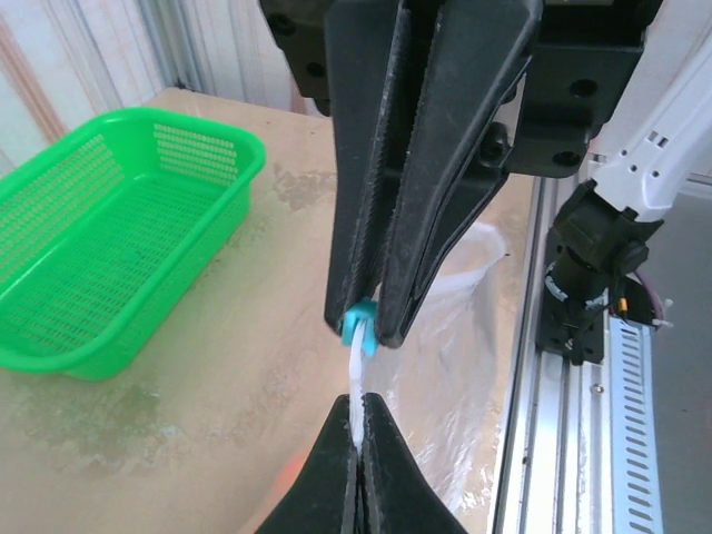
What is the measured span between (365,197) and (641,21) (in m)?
0.077

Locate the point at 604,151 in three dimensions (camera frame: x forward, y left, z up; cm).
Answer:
(71.1, -41.9, 18.6)

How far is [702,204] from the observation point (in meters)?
0.643

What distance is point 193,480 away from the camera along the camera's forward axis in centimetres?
38.6

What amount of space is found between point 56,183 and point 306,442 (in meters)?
0.451

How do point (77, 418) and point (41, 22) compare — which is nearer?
point (77, 418)

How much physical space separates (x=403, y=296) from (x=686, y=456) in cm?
46.9

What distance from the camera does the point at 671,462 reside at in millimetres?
403

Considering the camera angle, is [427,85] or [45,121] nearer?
[427,85]

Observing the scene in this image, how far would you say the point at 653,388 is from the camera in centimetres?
45.0

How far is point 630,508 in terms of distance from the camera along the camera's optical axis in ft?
1.233

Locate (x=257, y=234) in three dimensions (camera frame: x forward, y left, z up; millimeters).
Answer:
(588, 127, 41)

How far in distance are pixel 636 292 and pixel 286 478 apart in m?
0.458

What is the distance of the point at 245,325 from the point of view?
0.494 metres

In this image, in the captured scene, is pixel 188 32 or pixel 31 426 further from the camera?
pixel 188 32

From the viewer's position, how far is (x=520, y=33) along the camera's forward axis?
89 mm

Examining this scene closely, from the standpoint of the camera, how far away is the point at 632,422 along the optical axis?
42.6cm

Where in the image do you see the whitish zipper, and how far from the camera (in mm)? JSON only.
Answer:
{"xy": [356, 378], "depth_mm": 91}
